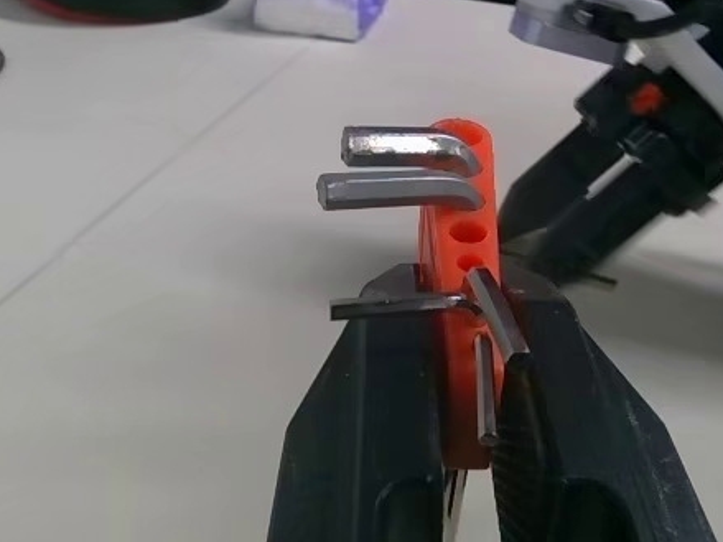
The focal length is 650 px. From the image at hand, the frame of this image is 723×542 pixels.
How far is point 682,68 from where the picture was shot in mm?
210

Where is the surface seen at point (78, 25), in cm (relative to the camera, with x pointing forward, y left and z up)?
(52.1, 22.9, 19.9)

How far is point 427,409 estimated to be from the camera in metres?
0.07

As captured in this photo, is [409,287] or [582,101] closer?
[409,287]

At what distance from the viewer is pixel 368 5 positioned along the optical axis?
0.53 meters

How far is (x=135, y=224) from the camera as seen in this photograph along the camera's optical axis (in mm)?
309

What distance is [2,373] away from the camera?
0.774 feet

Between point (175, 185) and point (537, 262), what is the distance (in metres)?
0.19

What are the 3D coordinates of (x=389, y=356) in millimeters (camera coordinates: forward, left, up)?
(71, -3, -9)

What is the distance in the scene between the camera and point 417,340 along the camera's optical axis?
7.3 cm

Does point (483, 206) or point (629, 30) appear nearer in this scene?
point (483, 206)

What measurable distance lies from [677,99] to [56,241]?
0.26 metres

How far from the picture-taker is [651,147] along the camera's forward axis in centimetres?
22.2

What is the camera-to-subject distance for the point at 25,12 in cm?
53.9

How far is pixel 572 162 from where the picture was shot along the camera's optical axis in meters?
0.25

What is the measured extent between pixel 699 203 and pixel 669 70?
0.05 meters

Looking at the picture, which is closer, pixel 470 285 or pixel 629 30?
pixel 470 285

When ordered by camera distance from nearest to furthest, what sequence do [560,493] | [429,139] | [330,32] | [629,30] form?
[560,493] → [429,139] → [629,30] → [330,32]

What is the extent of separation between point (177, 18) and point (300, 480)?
559mm

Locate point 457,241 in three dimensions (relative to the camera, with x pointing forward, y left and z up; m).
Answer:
(0.086, -0.013, 0.004)

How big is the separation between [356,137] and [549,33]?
16.8 cm

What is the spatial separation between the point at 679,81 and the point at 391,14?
17.20 inches

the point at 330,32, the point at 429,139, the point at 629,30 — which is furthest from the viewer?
the point at 330,32
